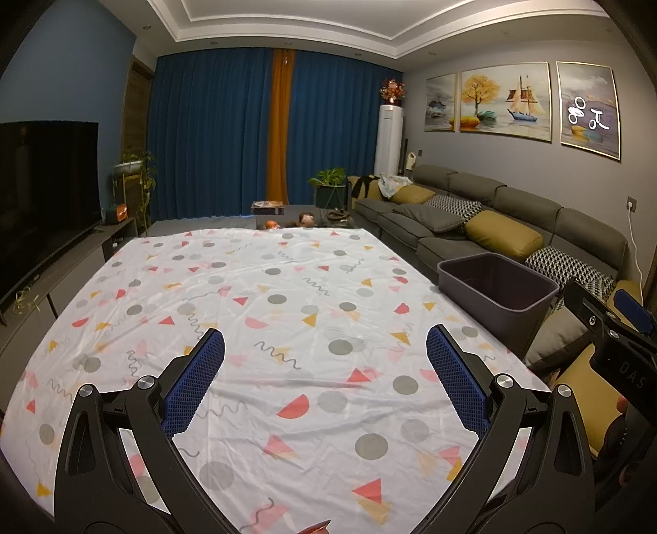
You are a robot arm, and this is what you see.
camera range gap pixel 239,193 over pixel 407,214 (feet) ... 3
closer one (pixel 171,75, pixel 267,295) ... pixel 267,295
farther from viewpoint pixel 222,263 vs pixel 183,87 ... pixel 183,87
